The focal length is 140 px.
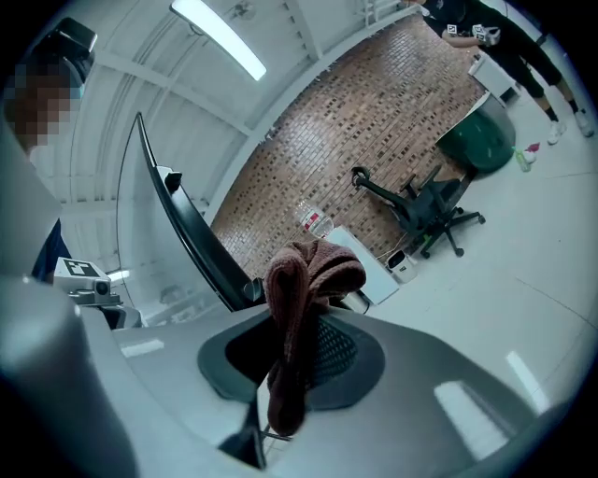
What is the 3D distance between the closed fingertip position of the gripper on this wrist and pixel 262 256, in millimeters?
1964

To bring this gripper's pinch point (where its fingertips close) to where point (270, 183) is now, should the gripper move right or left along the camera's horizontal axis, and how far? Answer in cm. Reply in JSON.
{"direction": "left", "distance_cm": 28.7}

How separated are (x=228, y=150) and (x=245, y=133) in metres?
0.410

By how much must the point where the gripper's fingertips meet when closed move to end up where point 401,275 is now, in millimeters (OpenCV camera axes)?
(924, 267, 897)

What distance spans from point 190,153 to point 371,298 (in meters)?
2.768

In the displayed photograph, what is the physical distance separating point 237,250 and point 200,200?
3.911 feet

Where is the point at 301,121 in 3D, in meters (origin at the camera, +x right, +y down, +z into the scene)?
(0.102, -1.439, 1.450)

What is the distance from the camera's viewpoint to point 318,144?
1.434 m

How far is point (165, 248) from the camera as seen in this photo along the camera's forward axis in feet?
7.484

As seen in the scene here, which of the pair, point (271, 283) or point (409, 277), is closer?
point (271, 283)

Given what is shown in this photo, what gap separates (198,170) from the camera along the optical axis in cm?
181.9

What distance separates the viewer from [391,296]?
1.052 metres

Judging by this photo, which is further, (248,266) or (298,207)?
(248,266)

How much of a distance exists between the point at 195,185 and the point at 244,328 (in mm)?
2635

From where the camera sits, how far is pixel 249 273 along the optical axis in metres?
2.173

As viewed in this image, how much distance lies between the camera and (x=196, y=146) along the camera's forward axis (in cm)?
151.2

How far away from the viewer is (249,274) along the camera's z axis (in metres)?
2.181

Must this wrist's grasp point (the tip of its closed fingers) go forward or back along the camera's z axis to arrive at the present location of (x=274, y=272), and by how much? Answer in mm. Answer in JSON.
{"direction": "back", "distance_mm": 21}

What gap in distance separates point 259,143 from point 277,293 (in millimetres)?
2183

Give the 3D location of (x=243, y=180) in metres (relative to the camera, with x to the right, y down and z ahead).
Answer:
(-0.730, -0.847, 1.927)

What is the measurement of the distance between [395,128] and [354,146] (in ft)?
1.702

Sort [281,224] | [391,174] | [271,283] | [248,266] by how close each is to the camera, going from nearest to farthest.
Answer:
[271,283] < [391,174] < [281,224] < [248,266]

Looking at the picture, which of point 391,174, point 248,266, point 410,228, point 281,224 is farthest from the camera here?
point 248,266

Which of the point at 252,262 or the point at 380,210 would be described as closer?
the point at 380,210

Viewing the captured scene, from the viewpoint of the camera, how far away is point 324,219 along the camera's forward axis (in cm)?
129.7

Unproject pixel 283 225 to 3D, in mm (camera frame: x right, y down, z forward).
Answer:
(-122, -162, 1785)

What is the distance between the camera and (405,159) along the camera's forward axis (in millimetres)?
1118
